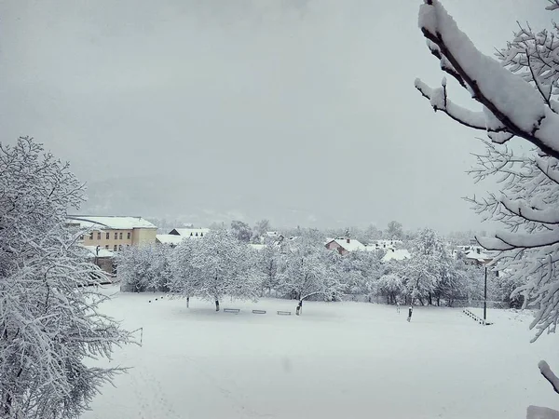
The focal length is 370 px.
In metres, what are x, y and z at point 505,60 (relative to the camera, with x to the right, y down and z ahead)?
(2.62, -1.73, 4.34)

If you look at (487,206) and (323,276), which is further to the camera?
(323,276)

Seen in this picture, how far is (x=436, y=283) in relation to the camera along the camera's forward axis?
33656 mm

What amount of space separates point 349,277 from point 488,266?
34.6m

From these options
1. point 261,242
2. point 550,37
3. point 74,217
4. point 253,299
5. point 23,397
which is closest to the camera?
point 550,37

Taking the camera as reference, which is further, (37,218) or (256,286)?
(256,286)

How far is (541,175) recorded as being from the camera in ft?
13.9

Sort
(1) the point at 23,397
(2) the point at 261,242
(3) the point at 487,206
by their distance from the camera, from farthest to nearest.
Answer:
(2) the point at 261,242 > (1) the point at 23,397 > (3) the point at 487,206

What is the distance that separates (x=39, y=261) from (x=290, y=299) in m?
32.1

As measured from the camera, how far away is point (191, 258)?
1169 inches

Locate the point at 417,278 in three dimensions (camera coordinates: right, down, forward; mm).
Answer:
(12143, 6092, 32906)

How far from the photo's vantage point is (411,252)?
35875 millimetres

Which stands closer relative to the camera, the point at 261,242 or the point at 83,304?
the point at 83,304

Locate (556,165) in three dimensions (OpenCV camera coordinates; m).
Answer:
(2.61, -0.42, 3.53)

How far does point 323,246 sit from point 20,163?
36536 mm

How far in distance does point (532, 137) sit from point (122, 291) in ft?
135

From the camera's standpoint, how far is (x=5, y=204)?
19.3 feet

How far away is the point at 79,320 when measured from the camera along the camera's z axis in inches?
250

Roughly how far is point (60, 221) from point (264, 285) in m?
32.4

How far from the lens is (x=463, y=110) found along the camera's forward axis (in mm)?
1262

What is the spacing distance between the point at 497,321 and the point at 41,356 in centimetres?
2936

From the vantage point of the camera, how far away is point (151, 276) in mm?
38062

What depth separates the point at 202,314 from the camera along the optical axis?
27.2m
